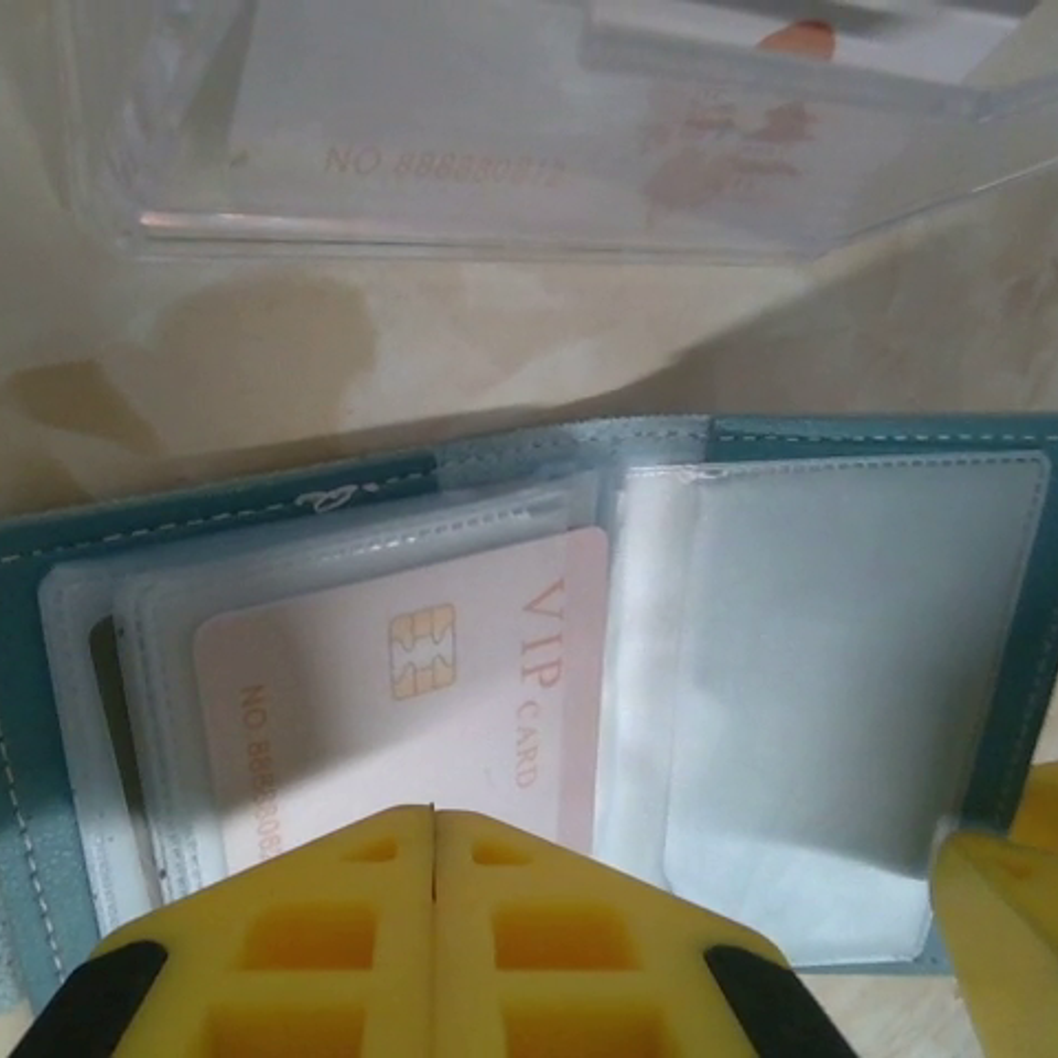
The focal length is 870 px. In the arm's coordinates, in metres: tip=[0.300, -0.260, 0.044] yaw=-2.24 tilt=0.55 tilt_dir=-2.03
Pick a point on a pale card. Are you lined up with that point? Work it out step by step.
Pale card: pixel (400, 111)
Spot straight below the gripper: (369, 776)
Gap right in the picture: about 0.011 m
Gap up in the picture: about 0.076 m
Picture right, in the arm's axes = (cos(yaw), sin(yaw)) = (cos(-2.24), sin(-2.24)) = (-0.620, -0.784)
Picture up, in the arm's axes = (-sin(yaw), cos(yaw)) = (0.784, -0.620)
Move = gap right * picture right + gap up * picture up = 0.011 * (-0.620, -0.784) + 0.076 * (0.784, -0.620) = (0.053, -0.056) m
Target = tip + move = (0.300, -0.260) + (0.053, -0.056) = (0.353, -0.316) m
Length of the move = sqrt(0.053^2 + (-0.056)^2) = 0.077 m
Lined up (within 0.02 m)? 0.077 >= 0.02, so no
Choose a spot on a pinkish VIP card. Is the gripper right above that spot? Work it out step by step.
Pinkish VIP card: pixel (400, 662)
Spot straight below the gripper: (369, 776)
Gap right in the picture: about 0.005 m
Gap up in the picture: about 0.015 m
Picture right, in the arm's axes = (cos(yaw), sin(yaw)) = (cos(-2.24), sin(-2.24)) = (-0.620, -0.784)
Picture up, in the arm's axes = (-sin(yaw), cos(yaw)) = (0.784, -0.620)
Move = gap right * picture right + gap up * picture up = 0.005 * (-0.620, -0.784) + 0.015 * (0.784, -0.620) = (0.009, -0.013) m
Target = tip + move = (0.300, -0.260) + (0.009, -0.013) = (0.309, -0.273) m
Length of the move = sqrt(0.009^2 + (-0.013)^2) = 0.016 m
Lined up (within 0.02 m)? 0.016 < 0.02, so yes
